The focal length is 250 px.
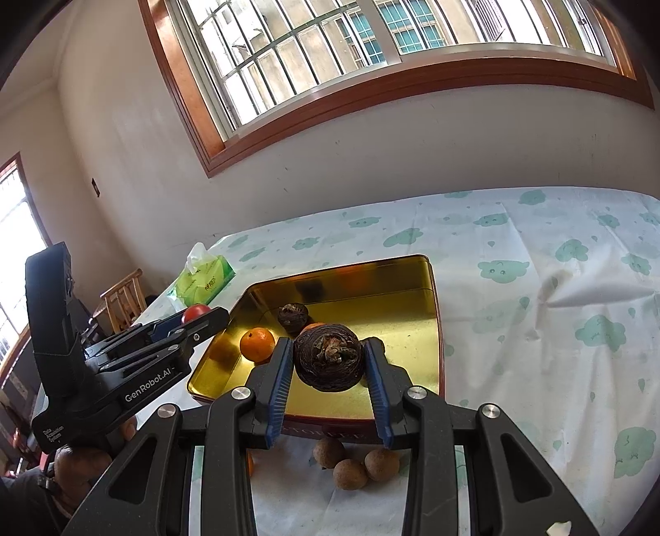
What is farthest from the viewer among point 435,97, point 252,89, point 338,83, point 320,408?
point 252,89

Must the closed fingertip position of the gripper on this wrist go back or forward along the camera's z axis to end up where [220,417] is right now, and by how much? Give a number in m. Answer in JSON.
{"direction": "back", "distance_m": 0.065}

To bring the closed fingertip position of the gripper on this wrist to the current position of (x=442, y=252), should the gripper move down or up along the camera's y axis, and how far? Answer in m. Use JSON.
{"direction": "up", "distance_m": 0.076}

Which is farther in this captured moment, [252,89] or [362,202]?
[252,89]

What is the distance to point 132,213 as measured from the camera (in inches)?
56.17

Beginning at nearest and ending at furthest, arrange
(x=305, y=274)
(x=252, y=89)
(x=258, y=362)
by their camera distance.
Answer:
1. (x=258, y=362)
2. (x=305, y=274)
3. (x=252, y=89)

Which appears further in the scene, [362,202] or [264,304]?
[362,202]

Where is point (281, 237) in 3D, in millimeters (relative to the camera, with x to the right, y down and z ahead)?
(-114, -103, 596)

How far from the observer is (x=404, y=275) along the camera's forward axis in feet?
0.91

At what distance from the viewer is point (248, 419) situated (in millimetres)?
70

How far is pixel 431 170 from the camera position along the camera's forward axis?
54.8 cm

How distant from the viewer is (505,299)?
8.58 inches

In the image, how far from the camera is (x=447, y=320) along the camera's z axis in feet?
0.77

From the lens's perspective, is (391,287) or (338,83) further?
(338,83)

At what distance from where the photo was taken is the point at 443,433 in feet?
0.19

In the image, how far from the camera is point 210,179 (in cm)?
88.9

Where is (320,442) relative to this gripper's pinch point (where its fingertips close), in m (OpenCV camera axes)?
(-0.008, 0.086, 0.034)

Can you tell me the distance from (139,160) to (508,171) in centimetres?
164.2

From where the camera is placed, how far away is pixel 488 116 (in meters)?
0.40

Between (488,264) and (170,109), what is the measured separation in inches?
46.85

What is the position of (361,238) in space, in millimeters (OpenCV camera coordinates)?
(59, -75, 443)

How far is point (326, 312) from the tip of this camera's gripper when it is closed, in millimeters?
185

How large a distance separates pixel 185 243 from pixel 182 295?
105.3 cm

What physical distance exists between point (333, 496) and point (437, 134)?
66.0 cm

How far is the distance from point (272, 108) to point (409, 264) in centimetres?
81.0

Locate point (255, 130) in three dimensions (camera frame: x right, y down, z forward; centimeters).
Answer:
(-22.6, -46.3, 66.5)

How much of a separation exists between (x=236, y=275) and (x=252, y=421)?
48.8 cm
